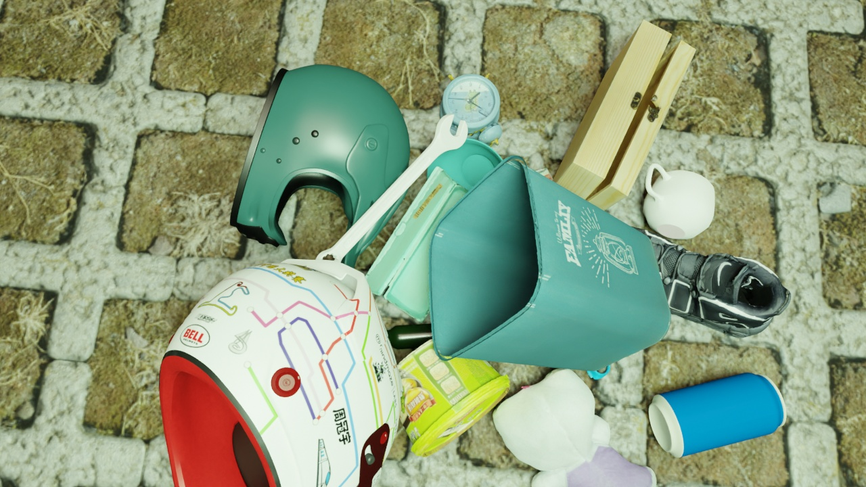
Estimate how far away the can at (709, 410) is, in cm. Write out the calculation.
Edges: (652, 430), (782, 398)
True span ~ 17.0 cm
Span in the image = sqrt((782 - 652)**2 + (430 - 398)**2) = 134 px
Focal length ~ 620 px
Distance = focal length * true span / span in the image = 620 * 17.0 / 134 = 78.7 cm
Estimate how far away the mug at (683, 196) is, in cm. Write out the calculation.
Edges: (678, 170), (678, 239)
True span ~ 9.3 cm
Span in the image = 239 - 170 = 69 px
Distance = focal length * true span / span in the image = 620 * 9.3 / 69 = 83.6 cm
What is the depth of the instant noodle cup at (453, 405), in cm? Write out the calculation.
Edges: (411, 450), (506, 375)
True span ~ 14.9 cm
Span in the image = sqrt((506 - 411)**2 + (450 - 375)**2) = 121 px
Distance = focal length * true span / span in the image = 620 * 14.9 / 121 = 76.3 cm
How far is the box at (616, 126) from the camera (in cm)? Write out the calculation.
Edges: (668, 32), (584, 198)
True span ~ 25.0 cm
Span in the image = sqrt((668 - 584)**2 + (198 - 32)**2) = 186 px
Distance = focal length * true span / span in the image = 620 * 25.0 / 186 = 83.3 cm
